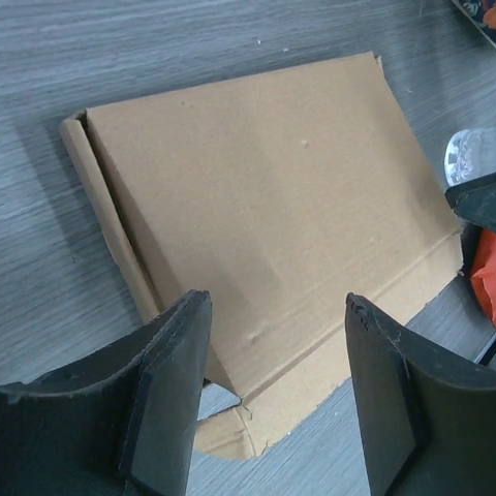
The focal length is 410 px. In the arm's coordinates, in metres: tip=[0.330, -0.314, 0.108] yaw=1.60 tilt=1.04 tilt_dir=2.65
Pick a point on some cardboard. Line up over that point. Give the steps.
Cardboard: pixel (279, 191)
Where the gripper would land: (228, 290)
Gap right in the image ≈ 0.035 m
Gap up in the image ≈ 0.045 m
Image right, in the arm's axes = (cos(yaw), sin(yaw)) = (cos(1.60), sin(1.60)) = (-0.029, 1.000)
Image up, in the arm's axes = (-sin(yaw), cos(yaw)) = (-1.000, -0.029)
Move = gap right · image right + gap up · image up = 0.035 · (-0.029, 1.000) + 0.045 · (-1.000, -0.029) = (-0.046, 0.034) m
Target = tip + move = (0.330, -0.314) + (-0.046, 0.034) = (0.284, -0.280) m
Length of the move = √((-0.046)² + 0.034²) = 0.057 m
Already lined up (within 0.02 m)? 0.057 ≥ 0.02, so no
